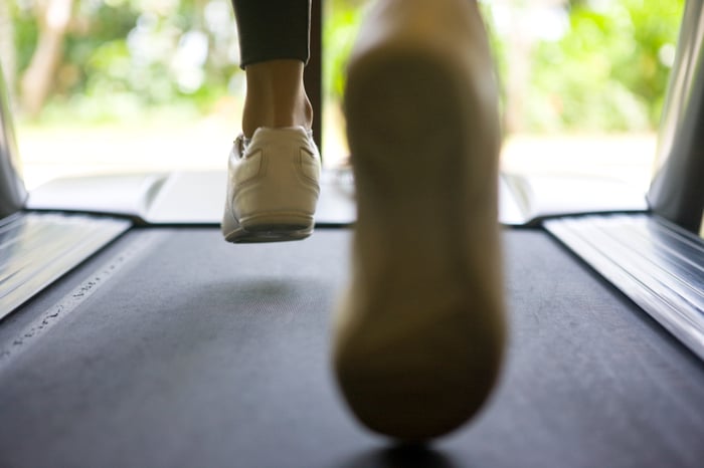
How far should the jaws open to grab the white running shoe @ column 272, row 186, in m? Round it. About 0.09 m
